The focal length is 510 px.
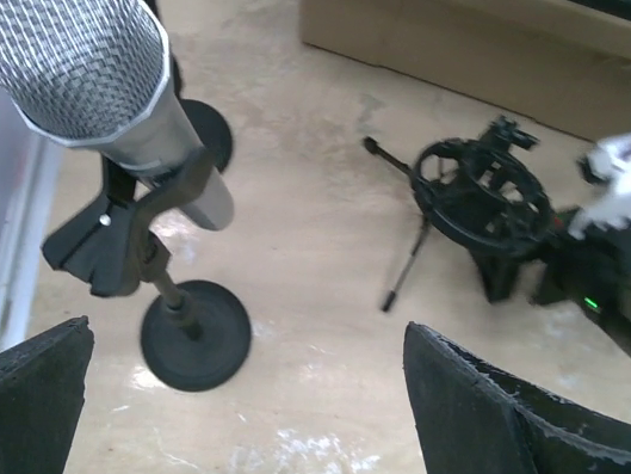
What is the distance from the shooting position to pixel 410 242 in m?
0.564

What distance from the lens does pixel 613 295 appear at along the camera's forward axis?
382 millimetres

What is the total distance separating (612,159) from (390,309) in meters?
0.243

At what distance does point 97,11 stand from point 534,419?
5.02 inches

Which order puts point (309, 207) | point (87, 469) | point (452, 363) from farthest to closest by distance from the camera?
point (309, 207) → point (87, 469) → point (452, 363)

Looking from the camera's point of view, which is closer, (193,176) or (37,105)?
(37,105)

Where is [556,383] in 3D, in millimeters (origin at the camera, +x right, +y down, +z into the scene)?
(242, 148, 530)

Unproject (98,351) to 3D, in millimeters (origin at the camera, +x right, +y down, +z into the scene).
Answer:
(-214, 112, 485)

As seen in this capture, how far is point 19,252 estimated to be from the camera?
52.0cm

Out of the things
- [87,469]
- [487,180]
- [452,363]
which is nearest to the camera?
[452,363]

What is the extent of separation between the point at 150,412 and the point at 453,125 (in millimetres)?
461

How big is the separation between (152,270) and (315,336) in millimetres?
280

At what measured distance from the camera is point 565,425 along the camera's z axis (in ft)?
0.264

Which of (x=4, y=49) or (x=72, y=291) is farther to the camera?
(x=72, y=291)

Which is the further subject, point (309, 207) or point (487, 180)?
point (309, 207)

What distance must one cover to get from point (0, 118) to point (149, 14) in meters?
0.506

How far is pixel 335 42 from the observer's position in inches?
24.04

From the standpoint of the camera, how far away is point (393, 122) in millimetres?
614

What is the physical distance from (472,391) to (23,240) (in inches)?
21.55

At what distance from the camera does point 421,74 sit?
621 mm

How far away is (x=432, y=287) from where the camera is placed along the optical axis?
21.62 inches

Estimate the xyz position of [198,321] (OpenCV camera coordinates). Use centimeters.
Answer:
(-11.4, 8.2, 49.0)

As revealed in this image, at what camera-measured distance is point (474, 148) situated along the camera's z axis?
1.185 ft
